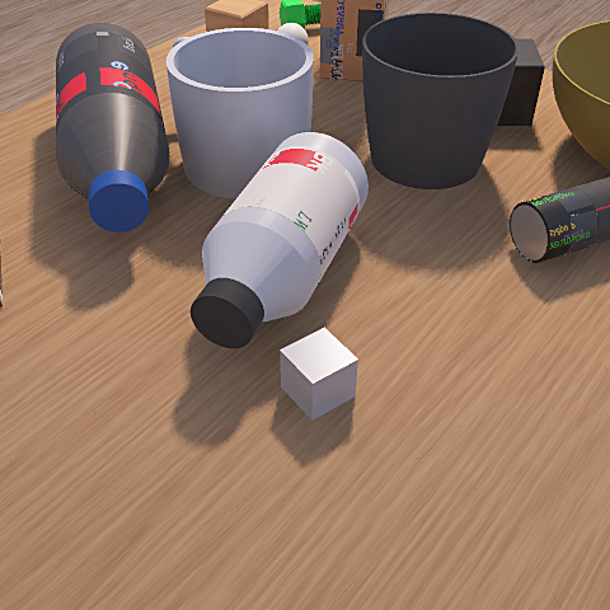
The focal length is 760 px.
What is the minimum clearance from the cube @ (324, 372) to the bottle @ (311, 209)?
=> About 14 mm.
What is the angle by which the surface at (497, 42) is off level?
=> About 88 degrees.
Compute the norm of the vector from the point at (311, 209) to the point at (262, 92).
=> About 87 mm.
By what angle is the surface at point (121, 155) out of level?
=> About 33 degrees.
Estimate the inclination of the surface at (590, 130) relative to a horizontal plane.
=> About 67 degrees.
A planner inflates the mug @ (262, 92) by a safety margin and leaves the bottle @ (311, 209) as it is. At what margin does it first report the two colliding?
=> About 13 mm.
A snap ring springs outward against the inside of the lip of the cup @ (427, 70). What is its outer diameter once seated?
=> About 84 mm.
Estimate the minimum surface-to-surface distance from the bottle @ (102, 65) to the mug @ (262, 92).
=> About 6 mm.
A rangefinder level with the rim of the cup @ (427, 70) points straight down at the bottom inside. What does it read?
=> About 73 mm.
